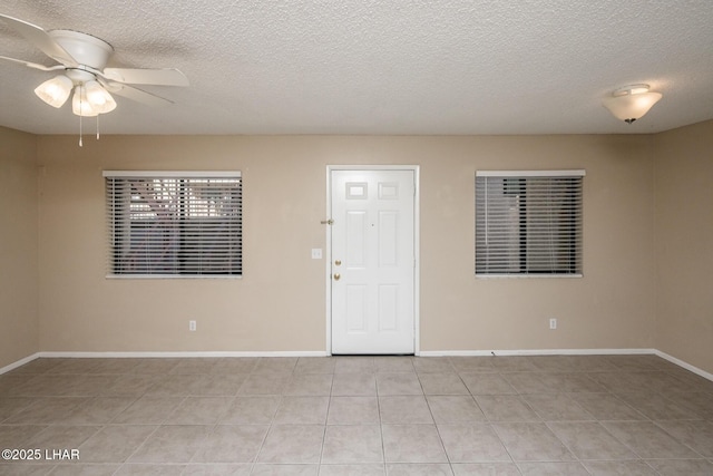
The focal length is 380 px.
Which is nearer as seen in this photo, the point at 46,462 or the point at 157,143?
the point at 46,462

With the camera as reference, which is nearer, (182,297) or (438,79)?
(438,79)

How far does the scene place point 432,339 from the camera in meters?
4.14

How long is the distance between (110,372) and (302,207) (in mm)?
2469

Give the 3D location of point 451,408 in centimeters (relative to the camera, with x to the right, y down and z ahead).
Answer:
(74, 133, 297)

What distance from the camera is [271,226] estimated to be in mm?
4109

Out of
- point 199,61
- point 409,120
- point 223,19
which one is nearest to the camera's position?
point 223,19

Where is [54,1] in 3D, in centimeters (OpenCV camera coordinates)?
(-131, -102, 165)

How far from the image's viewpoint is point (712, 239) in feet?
11.5

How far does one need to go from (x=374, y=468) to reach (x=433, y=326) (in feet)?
6.82

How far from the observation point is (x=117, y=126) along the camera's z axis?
12.2 ft

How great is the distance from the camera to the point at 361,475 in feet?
7.14

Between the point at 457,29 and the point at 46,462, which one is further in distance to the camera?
the point at 46,462

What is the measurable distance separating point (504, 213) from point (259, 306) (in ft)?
9.37

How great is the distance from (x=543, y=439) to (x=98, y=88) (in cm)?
336

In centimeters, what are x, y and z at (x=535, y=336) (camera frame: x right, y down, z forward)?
(195, 107, 414)

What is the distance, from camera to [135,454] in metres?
2.39

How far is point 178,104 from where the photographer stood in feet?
10.1

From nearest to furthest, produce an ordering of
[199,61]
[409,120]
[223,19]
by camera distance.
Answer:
1. [223,19]
2. [199,61]
3. [409,120]

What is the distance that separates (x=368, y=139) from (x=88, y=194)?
3.07 metres

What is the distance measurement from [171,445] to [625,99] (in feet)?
12.8

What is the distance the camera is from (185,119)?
3518 millimetres

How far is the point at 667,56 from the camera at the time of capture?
7.24 ft
